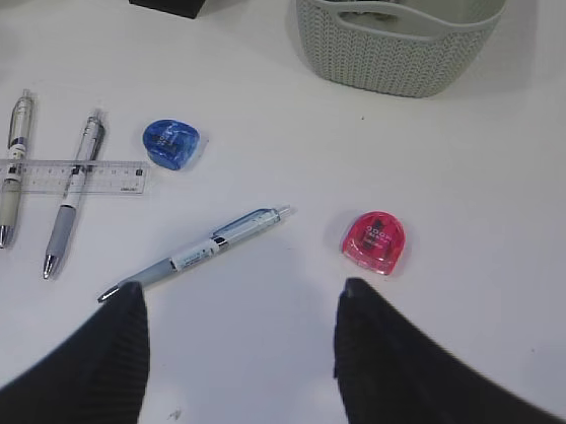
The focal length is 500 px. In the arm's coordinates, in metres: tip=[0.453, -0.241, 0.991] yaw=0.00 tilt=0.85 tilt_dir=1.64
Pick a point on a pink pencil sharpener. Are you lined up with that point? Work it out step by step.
Pink pencil sharpener: pixel (375, 242)
Spot straight below the gripper: (258, 368)
Gap right in the image ≈ 0.082 m
Gap up in the image ≈ 0.079 m
Image right, in the arm's axes = (cos(yaw), sin(yaw)) = (cos(0.00), sin(0.00)) = (1.000, 0.000)
Image up, in the arm's axes = (-sin(yaw), cos(yaw)) = (0.000, 1.000)
Move = gap right × image right + gap up × image up = 0.082 × (1.000, 0.000) + 0.079 × (0.000, 1.000) = (0.082, 0.079) m
New position = tip + move = (0.453, -0.241) + (0.082, 0.079) = (0.535, -0.162) m
Length of the move = √(0.082² + 0.079²) = 0.114 m
Lined up (within 0.02 m)? 0.114 ≥ 0.02, so no
